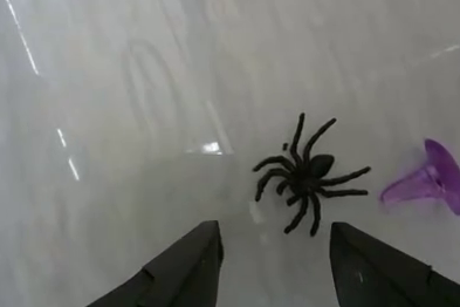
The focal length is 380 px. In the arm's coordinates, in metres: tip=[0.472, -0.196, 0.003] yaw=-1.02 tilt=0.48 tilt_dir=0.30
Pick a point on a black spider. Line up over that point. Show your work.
Black spider: pixel (308, 177)
Going straight down, the gripper lands at: (276, 238)
Gap right in the picture ~ 0.010 m
Gap up in the picture ~ 0.018 m
Picture right, in the arm's axes = (cos(yaw), sin(yaw)) = (cos(-1.02), sin(-1.02)) = (0.523, -0.852)
Picture up, in the arm's axes = (-sin(yaw), cos(yaw)) = (0.852, 0.523)
Move = gap right * picture right + gap up * picture up = 0.010 * (0.523, -0.852) + 0.018 * (0.852, 0.523) = (0.021, 0.001) m
Target = tip + move = (0.472, -0.196) + (0.021, 0.001) = (0.493, -0.195) m
Length of the move = sqrt(0.021**2 + 0.001**2) = 0.021 m
Lined up already (within 0.02 m)? 0.021 >= 0.02, so no
